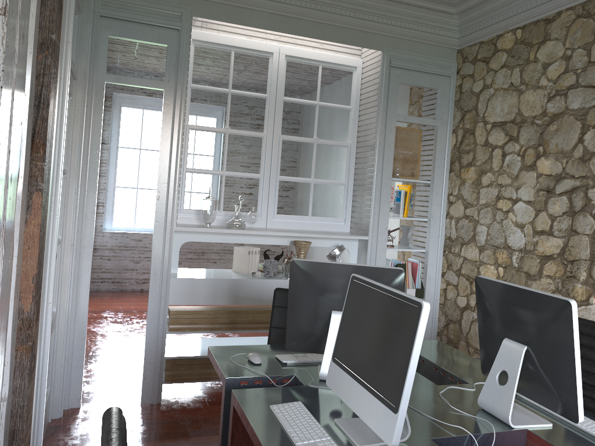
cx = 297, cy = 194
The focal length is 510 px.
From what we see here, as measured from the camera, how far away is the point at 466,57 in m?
4.13

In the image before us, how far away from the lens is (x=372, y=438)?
163cm

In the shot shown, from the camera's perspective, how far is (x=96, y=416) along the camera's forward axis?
3.24 m

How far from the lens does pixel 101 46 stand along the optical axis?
334cm

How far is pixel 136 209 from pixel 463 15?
502 cm

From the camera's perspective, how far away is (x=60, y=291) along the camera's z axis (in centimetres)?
313

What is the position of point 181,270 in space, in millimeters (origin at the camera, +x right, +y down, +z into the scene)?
(-873, 573, 3874)

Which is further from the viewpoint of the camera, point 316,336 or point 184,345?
point 184,345

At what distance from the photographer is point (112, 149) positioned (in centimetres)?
703

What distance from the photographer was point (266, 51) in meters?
4.06

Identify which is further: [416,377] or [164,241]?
[164,241]

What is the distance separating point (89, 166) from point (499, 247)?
2848 millimetres

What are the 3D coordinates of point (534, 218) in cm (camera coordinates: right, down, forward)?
(154, 16, 335)

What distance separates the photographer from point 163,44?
3.47 meters

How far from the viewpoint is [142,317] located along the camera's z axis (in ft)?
18.7

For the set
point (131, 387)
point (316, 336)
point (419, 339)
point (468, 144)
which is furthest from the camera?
point (468, 144)

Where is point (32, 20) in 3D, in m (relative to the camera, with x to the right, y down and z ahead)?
(-0.85, -0.56, 1.65)

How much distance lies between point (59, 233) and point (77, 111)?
0.76 meters

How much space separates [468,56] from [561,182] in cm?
143

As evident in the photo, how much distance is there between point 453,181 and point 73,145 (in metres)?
2.83

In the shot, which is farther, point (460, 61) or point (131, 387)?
point (460, 61)

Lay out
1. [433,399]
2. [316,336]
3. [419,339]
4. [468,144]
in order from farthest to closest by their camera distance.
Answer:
1. [468,144]
2. [316,336]
3. [433,399]
4. [419,339]

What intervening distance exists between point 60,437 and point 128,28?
100 inches
